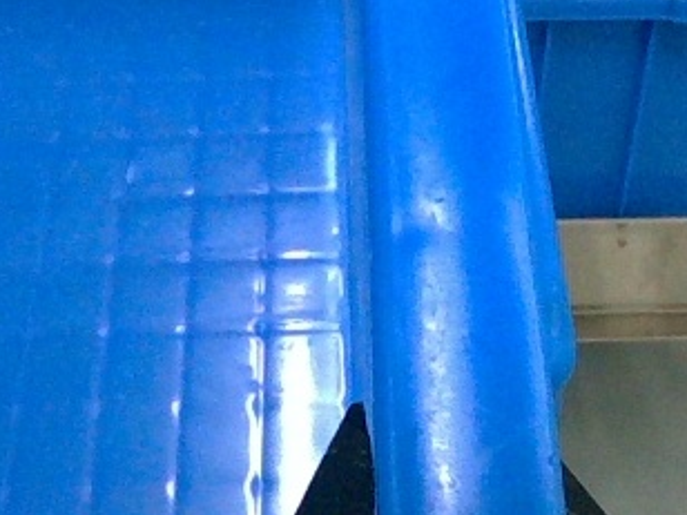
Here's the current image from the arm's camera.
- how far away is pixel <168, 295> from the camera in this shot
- 25.5 centimetres
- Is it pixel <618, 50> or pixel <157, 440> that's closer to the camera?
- pixel <157, 440>
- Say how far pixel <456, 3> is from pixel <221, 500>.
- 17.0 centimetres
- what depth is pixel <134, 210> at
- 26.5 centimetres
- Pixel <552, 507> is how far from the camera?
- 7.6 centimetres
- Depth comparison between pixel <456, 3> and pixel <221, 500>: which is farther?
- pixel <221, 500>
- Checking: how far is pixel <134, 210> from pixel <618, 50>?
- 40.6 centimetres
